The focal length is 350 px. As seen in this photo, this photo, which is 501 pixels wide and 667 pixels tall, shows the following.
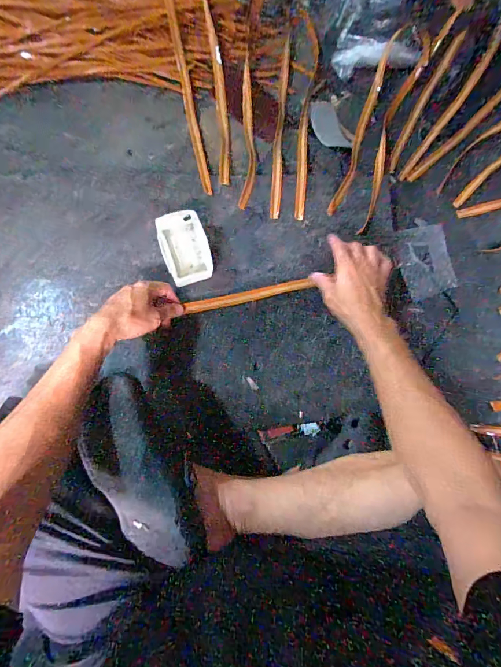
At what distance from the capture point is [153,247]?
22.14 inches

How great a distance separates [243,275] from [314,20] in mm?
507

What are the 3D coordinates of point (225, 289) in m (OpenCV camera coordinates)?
(-0.042, -0.073, 0.571)

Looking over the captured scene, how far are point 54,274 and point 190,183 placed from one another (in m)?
0.259

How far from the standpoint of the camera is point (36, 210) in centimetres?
55.5

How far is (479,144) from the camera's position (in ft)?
2.236

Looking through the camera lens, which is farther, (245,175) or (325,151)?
(325,151)

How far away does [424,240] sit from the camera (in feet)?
2.077

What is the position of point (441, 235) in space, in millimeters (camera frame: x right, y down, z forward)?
(355, -182, 643)

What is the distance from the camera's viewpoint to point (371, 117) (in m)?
0.649

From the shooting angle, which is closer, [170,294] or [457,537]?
[457,537]

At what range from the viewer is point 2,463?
0.997 ft

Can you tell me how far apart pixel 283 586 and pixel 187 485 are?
0.164 meters

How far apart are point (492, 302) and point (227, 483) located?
0.602 m

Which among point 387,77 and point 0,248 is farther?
point 387,77

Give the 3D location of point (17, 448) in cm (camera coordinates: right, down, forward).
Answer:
(-21.2, 10.4, 31.4)

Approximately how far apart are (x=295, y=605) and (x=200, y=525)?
139 mm

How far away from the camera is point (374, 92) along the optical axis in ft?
2.099

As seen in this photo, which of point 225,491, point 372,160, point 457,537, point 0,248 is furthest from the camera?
point 372,160

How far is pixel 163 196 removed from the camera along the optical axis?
56.5cm

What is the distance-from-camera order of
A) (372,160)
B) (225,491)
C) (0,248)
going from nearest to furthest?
(225,491) → (0,248) → (372,160)

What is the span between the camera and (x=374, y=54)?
62.1cm

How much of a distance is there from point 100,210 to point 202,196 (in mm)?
166
